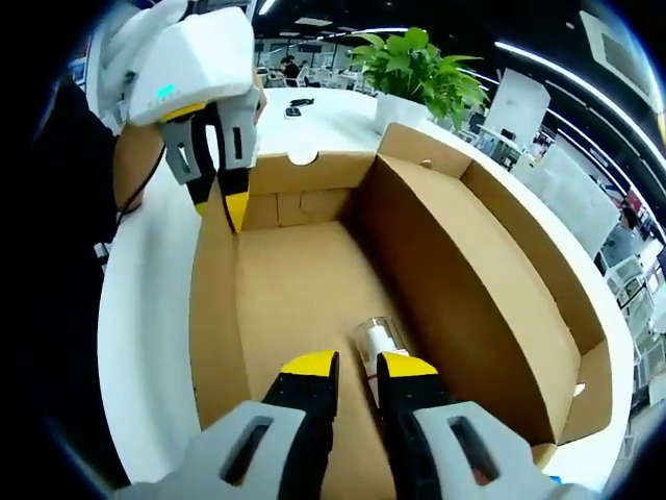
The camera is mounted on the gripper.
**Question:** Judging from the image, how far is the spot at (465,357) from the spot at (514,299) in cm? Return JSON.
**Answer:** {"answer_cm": 5.4}

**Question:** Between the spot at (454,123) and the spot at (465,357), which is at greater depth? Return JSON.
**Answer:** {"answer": "spot at (454,123)"}

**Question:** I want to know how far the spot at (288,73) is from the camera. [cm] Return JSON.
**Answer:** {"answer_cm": 353.1}

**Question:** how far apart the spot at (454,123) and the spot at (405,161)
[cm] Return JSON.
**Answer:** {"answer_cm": 40.6}

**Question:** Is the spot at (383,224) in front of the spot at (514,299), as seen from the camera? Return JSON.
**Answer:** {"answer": false}

